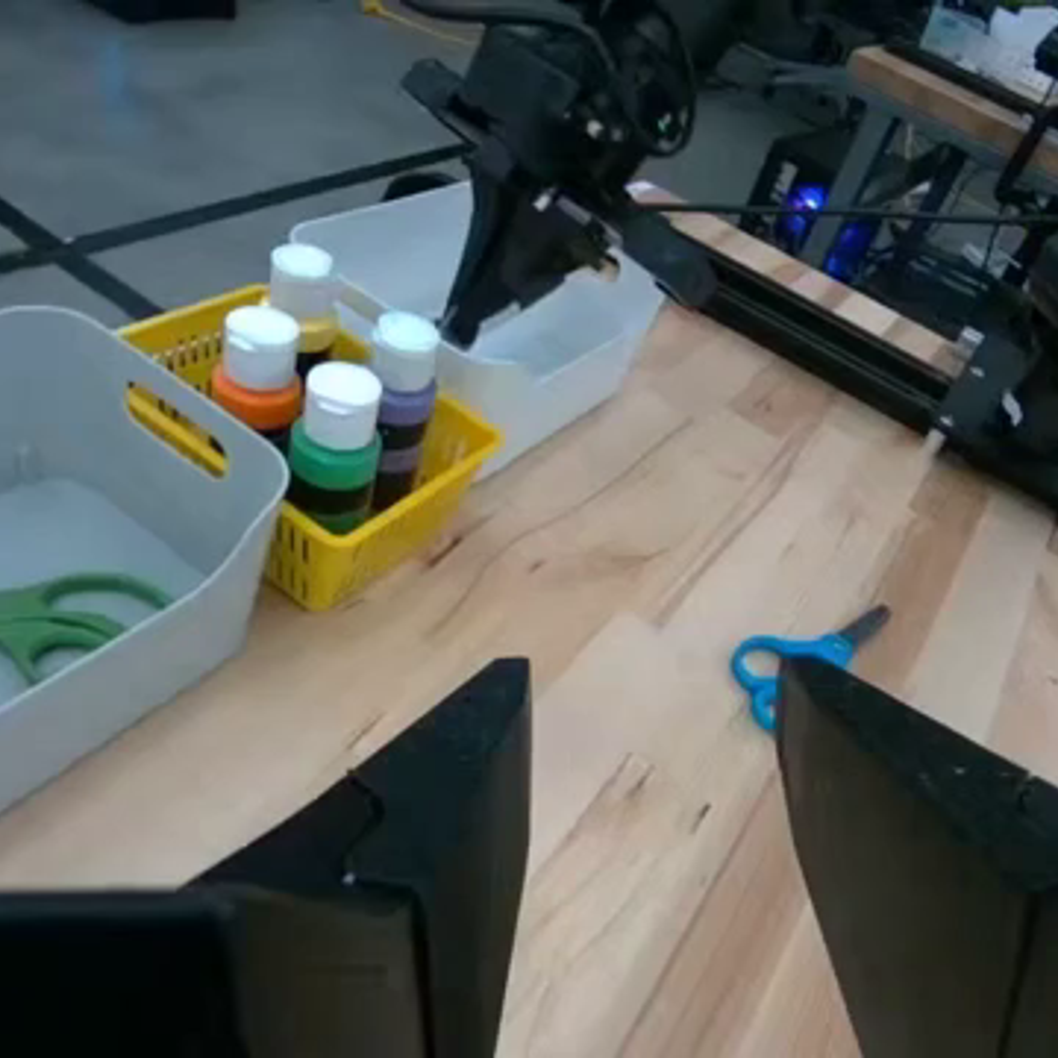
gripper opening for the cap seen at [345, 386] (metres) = 0.026
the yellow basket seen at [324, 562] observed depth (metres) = 0.363
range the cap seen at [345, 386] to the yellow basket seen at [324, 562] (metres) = 0.068
